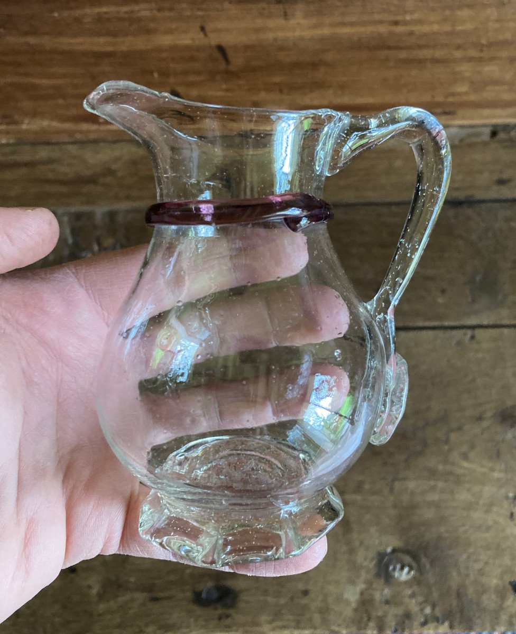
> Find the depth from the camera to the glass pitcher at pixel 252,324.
10.3 in
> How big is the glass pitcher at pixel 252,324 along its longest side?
5.3 in
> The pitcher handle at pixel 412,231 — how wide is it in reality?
1.3 in
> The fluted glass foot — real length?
2.4 in
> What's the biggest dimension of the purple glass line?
2.0 in
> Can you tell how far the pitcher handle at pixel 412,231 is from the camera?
10.2 in
